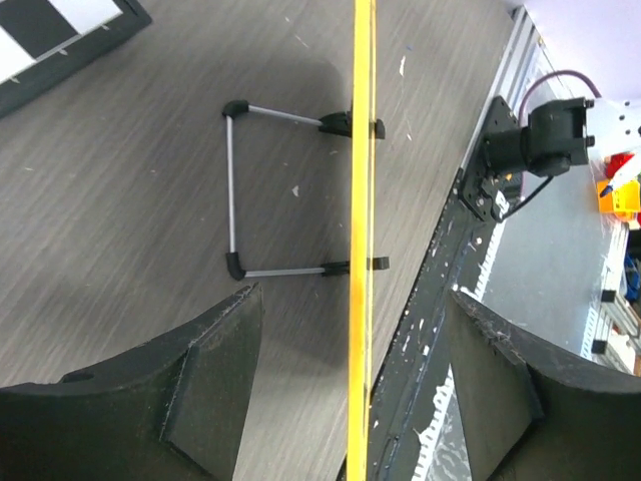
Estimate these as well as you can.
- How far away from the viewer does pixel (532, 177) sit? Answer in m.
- Somewhere near 0.70 m.
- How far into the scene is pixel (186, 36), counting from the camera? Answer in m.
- It's about 0.37 m away.
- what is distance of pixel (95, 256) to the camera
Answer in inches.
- The depth is 13 in.
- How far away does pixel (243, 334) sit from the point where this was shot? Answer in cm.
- Its depth is about 12 cm.
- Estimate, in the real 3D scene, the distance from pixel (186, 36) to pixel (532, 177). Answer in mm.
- Somewhere around 578 mm.
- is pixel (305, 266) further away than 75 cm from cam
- No
